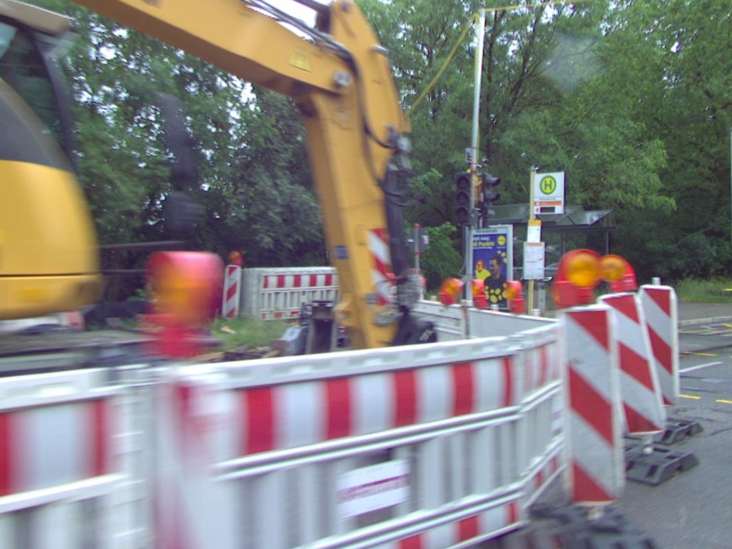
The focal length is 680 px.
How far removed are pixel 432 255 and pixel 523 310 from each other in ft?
13.6

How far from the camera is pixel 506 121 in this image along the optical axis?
2422 centimetres

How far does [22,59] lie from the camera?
13.4 ft

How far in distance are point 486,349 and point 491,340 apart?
186mm

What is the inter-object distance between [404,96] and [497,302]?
2.74 metres

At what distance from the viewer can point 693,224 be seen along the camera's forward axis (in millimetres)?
32218

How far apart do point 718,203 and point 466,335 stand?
29.5 meters

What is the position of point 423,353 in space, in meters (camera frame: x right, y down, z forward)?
(0.68, 0.95, 8.76)

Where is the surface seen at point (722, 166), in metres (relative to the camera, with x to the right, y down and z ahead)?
(15.48, -4.62, 32.05)

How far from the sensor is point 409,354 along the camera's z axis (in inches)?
356

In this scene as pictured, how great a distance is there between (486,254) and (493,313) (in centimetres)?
1030

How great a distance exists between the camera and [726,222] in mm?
30302

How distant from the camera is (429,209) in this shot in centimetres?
2703

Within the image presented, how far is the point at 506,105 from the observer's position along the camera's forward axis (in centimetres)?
2325

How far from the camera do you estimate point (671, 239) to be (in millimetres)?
31342

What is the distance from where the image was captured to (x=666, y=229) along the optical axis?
104 ft

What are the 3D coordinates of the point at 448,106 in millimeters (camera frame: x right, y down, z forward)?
(2435, -4921, 21068)
